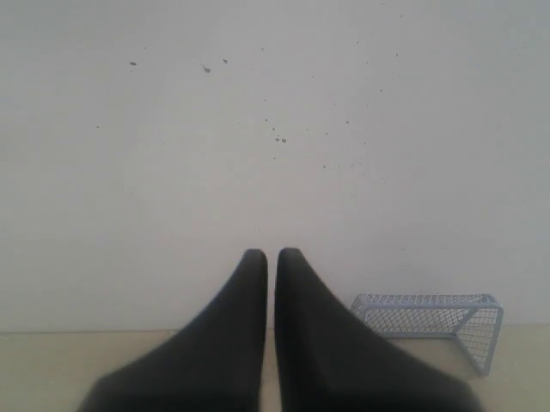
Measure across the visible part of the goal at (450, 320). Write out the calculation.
True span ~ 18.2 cm
Endpoints: (382, 294), (497, 339)
Span in the image = sqrt((497 - 382)**2 + (339 - 294)**2) = 123 px
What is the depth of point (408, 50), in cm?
57.0
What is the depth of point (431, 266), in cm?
69.1
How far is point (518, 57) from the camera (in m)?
0.58
